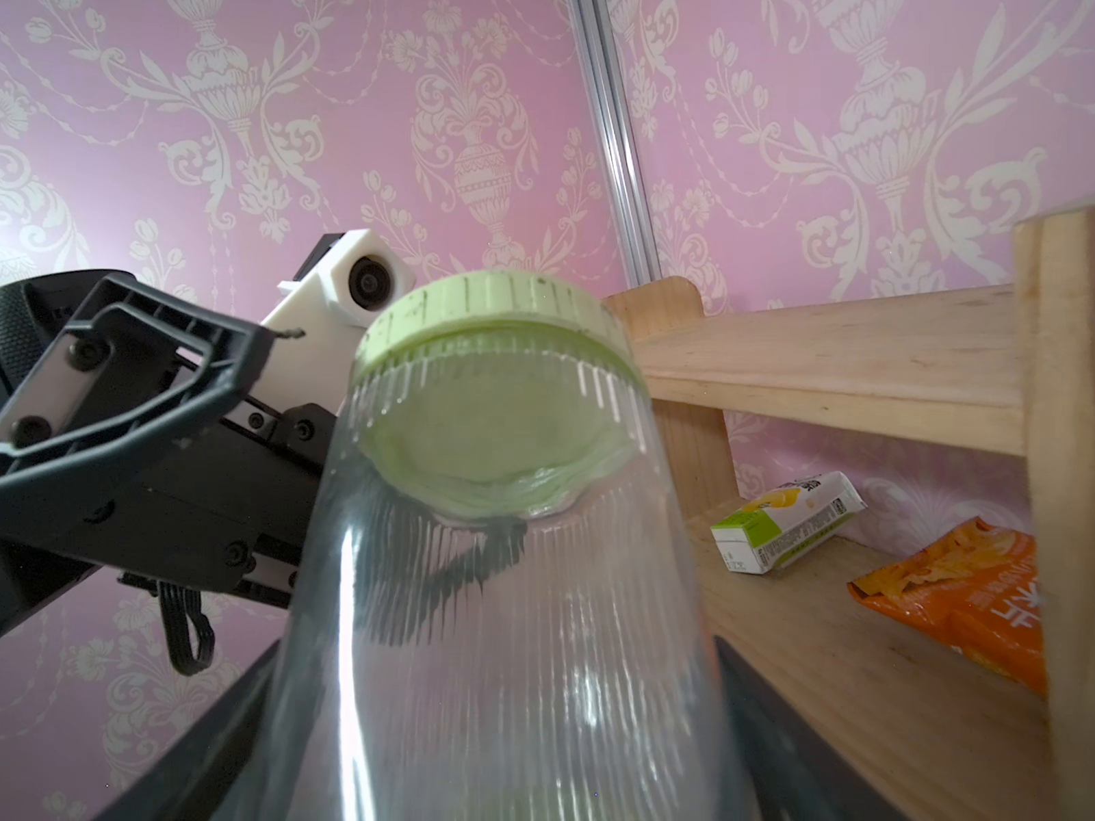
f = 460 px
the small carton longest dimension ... 5.8 inches.
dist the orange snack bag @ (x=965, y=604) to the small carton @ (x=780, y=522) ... 5.5 inches.
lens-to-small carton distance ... 16.6 inches.
